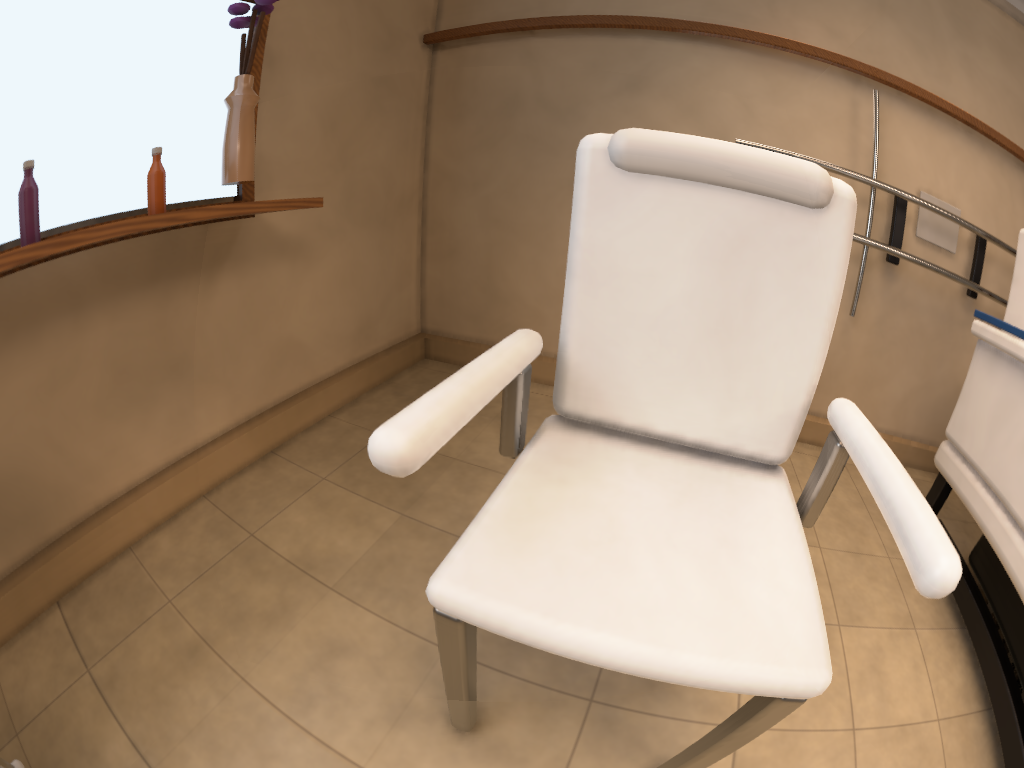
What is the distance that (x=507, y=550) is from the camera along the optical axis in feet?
1.447

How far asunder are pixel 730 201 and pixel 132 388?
5.133 feet

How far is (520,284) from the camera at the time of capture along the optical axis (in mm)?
2091

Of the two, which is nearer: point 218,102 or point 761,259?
point 761,259

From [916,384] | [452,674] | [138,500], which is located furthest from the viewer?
[916,384]

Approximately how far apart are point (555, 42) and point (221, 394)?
218.6 cm

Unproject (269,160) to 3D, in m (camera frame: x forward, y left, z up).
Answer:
(1.147, 0.893, 0.823)

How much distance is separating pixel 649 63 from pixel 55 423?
8.689 feet

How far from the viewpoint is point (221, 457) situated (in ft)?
3.863

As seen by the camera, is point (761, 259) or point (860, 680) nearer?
point (761, 259)

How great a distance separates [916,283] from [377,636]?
260.7 cm

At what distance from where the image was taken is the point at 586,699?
67.8 centimetres

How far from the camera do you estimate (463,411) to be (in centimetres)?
42.4

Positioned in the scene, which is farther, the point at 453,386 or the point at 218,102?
the point at 218,102

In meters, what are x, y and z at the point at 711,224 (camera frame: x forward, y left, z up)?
(0.505, -0.288, 0.230)

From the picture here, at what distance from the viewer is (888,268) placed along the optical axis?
129.9 cm

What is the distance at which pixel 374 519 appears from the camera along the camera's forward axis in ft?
3.800

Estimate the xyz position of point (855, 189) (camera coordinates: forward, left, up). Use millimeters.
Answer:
(1248, -1601, 906)

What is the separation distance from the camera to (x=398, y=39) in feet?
4.825

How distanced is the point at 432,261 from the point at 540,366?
2.857 feet

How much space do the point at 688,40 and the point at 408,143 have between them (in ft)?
5.004

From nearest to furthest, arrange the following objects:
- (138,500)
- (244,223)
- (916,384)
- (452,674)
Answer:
1. (452,674)
2. (138,500)
3. (244,223)
4. (916,384)

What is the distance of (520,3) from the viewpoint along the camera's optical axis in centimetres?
146.4
